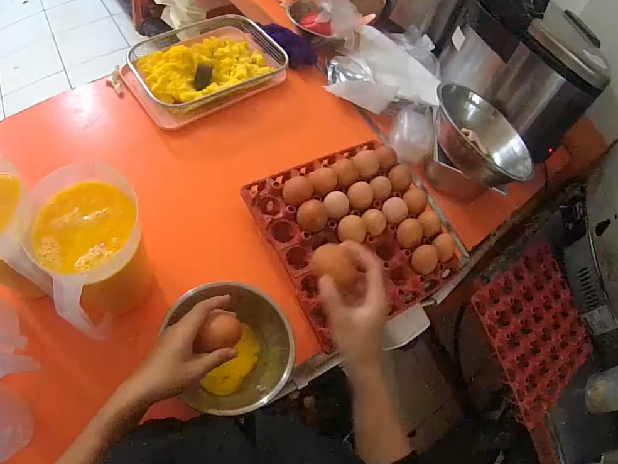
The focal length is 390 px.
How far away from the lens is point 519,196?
863mm

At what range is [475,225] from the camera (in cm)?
78.4

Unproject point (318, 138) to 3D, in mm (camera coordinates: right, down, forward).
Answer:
(21, -172, 702)

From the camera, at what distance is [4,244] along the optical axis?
1.005 ft

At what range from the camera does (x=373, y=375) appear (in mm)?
405

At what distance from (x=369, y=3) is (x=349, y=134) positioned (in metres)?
0.432

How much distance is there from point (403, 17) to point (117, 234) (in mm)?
933

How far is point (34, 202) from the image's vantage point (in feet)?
1.150

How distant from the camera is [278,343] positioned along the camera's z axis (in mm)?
521

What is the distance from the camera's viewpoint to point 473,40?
73.1cm

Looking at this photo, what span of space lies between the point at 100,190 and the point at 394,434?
1.479ft

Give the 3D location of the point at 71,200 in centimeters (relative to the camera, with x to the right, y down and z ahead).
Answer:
(-26.0, -3.7, 36.8)

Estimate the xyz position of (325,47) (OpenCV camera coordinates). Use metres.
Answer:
(0.056, -0.421, 0.824)

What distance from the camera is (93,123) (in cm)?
144.5

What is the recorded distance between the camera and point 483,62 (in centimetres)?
73.4

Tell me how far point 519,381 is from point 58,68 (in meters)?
2.364
